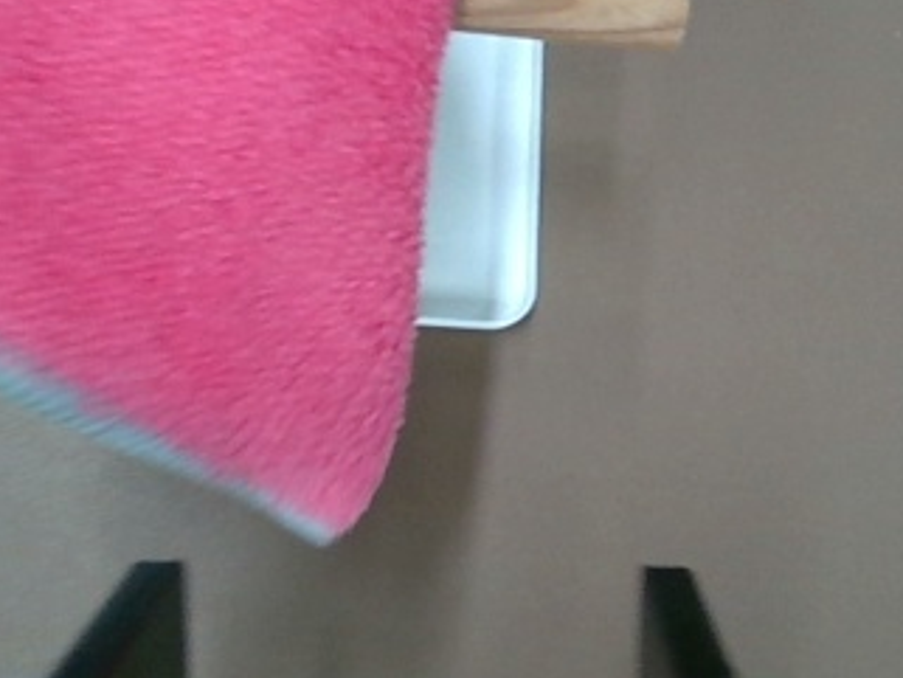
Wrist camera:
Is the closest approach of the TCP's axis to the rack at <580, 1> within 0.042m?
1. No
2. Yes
1.
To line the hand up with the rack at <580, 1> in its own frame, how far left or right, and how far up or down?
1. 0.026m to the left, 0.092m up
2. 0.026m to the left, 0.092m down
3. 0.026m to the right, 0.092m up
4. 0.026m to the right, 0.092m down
3.
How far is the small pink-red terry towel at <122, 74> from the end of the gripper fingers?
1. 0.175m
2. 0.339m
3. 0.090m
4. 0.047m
3.
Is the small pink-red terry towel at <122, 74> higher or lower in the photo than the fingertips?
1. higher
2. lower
1.
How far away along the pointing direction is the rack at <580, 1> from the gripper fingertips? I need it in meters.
0.014m
